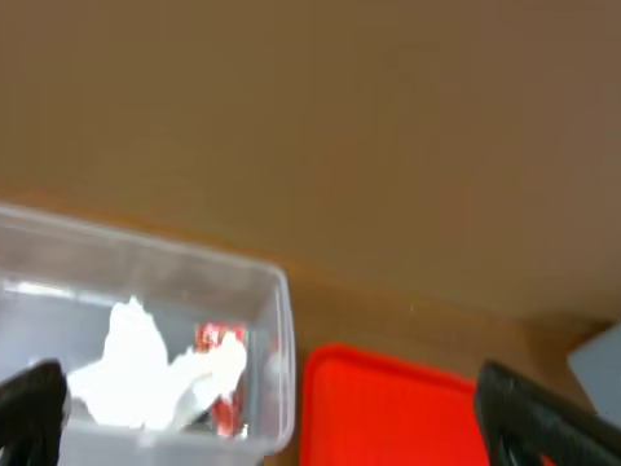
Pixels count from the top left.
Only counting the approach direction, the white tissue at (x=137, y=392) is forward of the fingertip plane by 19 centimeters.
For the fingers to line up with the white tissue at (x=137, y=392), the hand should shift 12 centimeters to the left.
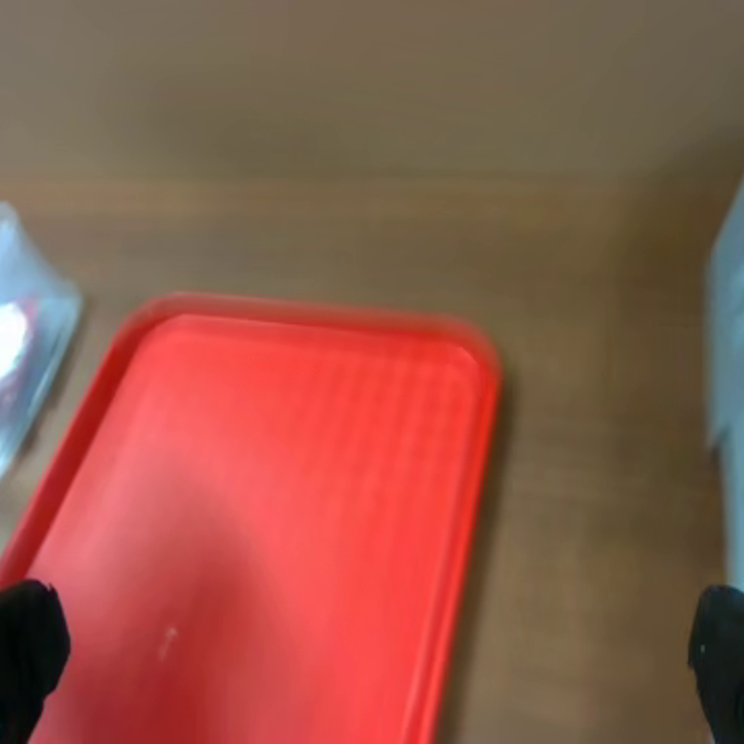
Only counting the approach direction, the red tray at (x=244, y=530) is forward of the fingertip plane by 28 centimeters.
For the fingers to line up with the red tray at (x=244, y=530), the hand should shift 8 centimeters to the left.
